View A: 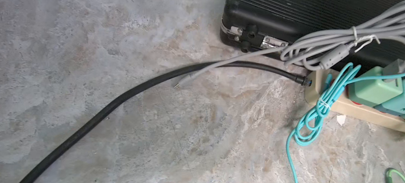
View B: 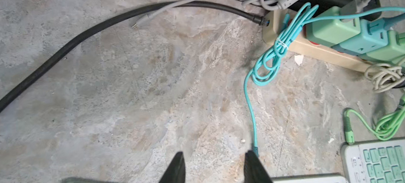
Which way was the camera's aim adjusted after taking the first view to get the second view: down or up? Down.
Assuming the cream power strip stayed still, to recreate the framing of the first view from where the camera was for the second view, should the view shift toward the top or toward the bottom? Toward the top.
